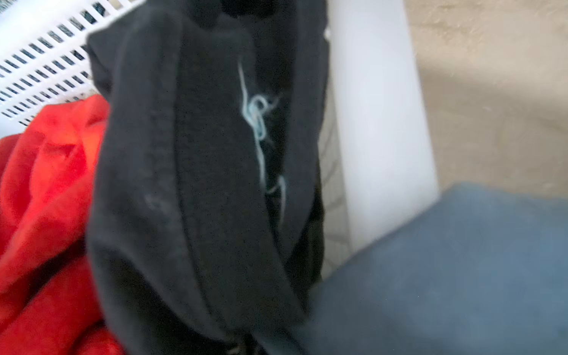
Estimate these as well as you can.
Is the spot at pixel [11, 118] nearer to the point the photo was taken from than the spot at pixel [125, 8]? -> No
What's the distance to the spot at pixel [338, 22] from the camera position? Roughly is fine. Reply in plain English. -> The camera is separated from the spot at pixel [338, 22] by 67 mm.
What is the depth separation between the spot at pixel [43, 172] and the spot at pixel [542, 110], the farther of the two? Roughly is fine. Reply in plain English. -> The difference in camera distance, the spot at pixel [542, 110] minus the spot at pixel [43, 172], is 20 mm.
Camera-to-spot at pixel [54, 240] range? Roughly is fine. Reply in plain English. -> The spot at pixel [54, 240] has a depth from the camera of 57 mm.
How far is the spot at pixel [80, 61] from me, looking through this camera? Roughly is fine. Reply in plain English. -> The spot at pixel [80, 61] is at a depth of 153 mm.
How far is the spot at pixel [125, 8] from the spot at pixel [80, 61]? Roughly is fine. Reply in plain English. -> Between the spot at pixel [125, 8] and the spot at pixel [80, 61], the distance is 60 mm.
